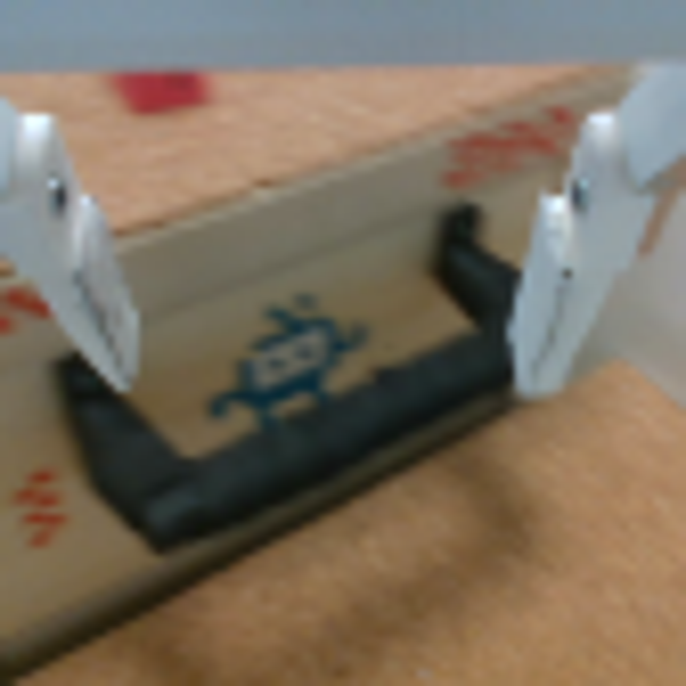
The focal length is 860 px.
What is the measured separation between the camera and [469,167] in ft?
1.287

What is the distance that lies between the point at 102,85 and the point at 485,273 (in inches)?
7.40

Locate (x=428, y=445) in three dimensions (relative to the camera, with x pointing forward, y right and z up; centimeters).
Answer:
(51.7, 4.7, -6.1)

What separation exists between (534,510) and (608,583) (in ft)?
0.181

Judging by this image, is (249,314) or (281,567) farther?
(281,567)

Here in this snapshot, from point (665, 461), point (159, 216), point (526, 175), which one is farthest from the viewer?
point (665, 461)

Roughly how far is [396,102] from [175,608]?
0.888 feet

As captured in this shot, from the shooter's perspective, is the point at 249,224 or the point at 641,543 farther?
the point at 641,543

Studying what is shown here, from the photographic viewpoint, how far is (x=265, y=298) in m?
0.371

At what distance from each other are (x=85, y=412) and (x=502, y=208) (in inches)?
8.78

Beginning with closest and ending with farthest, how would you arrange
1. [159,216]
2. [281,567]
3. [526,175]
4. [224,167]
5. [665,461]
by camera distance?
[159,216]
[224,167]
[526,175]
[281,567]
[665,461]

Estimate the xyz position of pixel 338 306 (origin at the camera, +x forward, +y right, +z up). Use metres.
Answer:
(0.403, -0.006, 0.018)

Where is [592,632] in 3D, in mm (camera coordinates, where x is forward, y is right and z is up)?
(442, 123, -148)

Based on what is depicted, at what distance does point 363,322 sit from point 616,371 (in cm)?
23.0

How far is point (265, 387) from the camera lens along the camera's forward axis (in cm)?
41.1

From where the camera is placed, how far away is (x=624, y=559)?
47.3 cm

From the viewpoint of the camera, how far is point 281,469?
321 mm

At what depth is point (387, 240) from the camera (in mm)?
393

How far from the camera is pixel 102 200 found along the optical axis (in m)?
0.319

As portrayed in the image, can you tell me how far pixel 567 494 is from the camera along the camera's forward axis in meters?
0.501

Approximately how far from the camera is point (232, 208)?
328mm

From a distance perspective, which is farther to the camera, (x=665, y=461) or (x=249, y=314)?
(x=665, y=461)

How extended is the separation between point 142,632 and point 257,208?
0.227m
